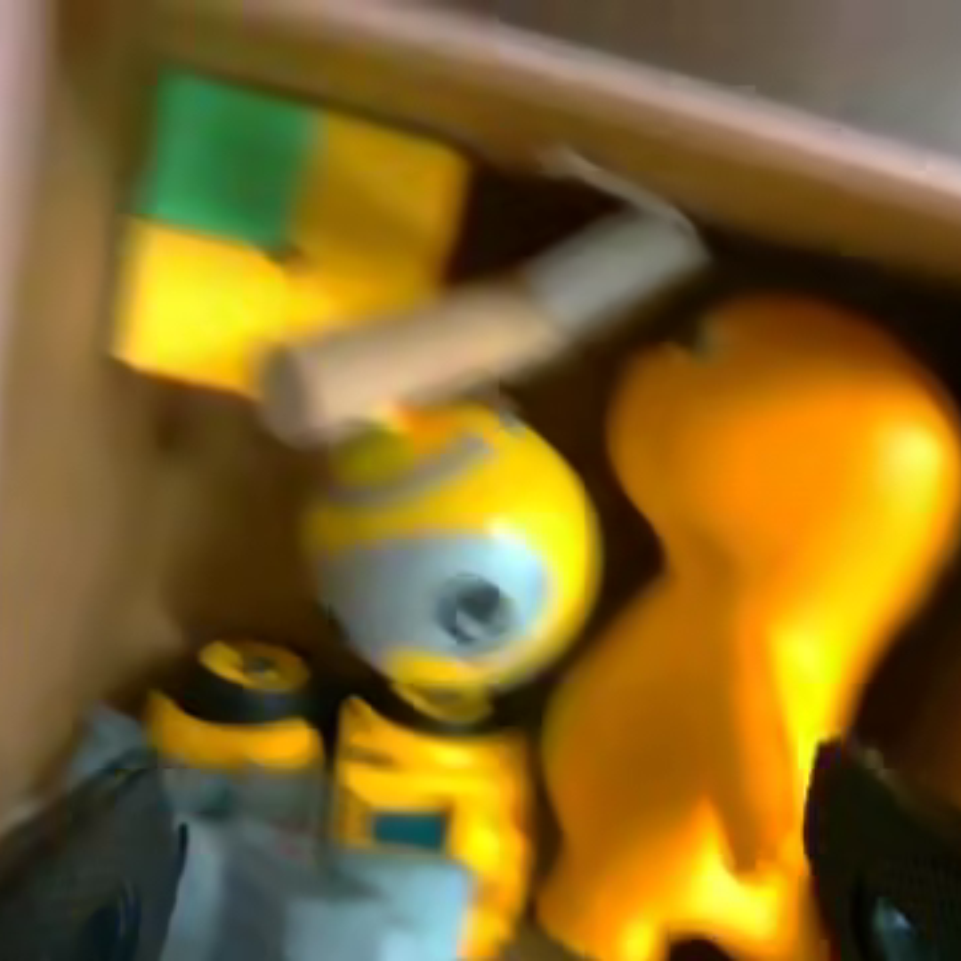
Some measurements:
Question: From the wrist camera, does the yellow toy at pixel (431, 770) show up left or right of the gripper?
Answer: left

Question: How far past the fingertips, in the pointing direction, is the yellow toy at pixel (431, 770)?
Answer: 6.0 centimetres

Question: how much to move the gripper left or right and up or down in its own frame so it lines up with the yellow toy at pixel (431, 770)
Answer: left 1.4 centimetres; down 5.6 centimetres

